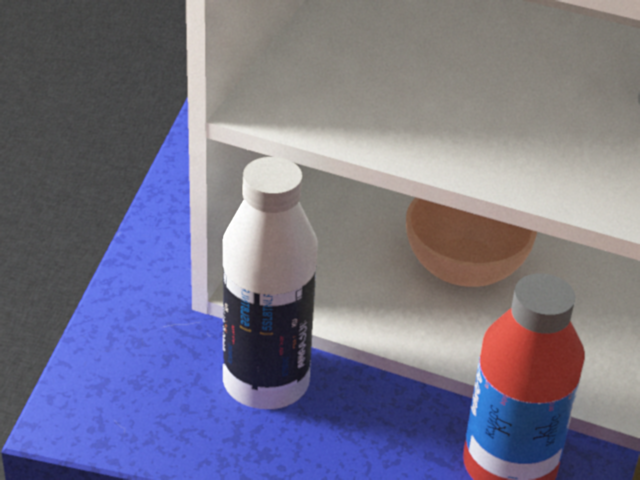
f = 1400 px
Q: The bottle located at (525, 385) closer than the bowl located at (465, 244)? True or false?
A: true
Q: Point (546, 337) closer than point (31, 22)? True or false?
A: true
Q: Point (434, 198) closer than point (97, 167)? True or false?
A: true
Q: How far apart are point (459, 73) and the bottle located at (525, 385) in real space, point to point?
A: Approximately 7.9 inches.
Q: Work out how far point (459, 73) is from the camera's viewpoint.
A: Close to 31.8 inches.
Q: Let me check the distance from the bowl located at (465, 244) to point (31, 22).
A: They're about 69.3 inches apart.
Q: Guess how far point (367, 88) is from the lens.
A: Approximately 31.1 inches.
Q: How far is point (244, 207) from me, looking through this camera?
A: 28.6 inches.
